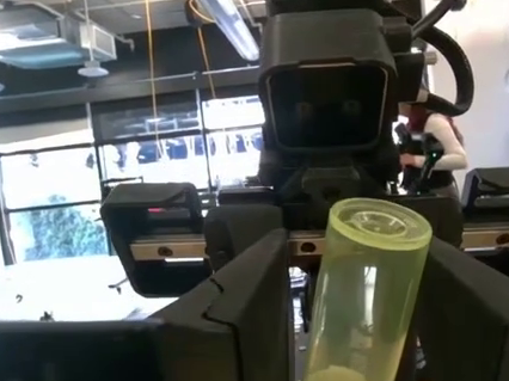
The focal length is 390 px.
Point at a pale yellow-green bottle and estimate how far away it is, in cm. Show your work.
Pixel: (378, 232)
Opposite edges: (316, 290), (413, 307)
Span in pixels = √((413 - 316)² + (307 - 290)²) = 98 px
Real span ≈ 2.2 cm
Distance from the camera = focal length × real span / span in pixels = 390 × 2.2 / 98 = 8.8 cm
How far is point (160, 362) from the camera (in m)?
0.037
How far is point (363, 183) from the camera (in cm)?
16.4
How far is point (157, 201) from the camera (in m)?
0.156
